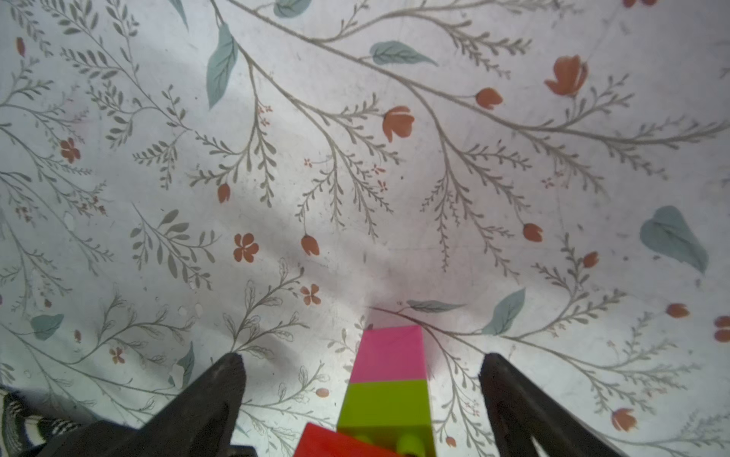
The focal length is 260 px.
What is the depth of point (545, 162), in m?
0.12
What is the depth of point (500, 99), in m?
0.12
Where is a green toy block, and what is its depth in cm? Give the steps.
Location: (386, 413)
Endpoints: (337, 422), (430, 418)
Span in pixels = √((430 - 337)² + (422 - 418)²) = 93 px
True span ≈ 3.1 cm
Depth = focal length · true span / span in pixels = 260 · 3.1 / 93 = 8.7 cm
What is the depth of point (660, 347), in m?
0.12
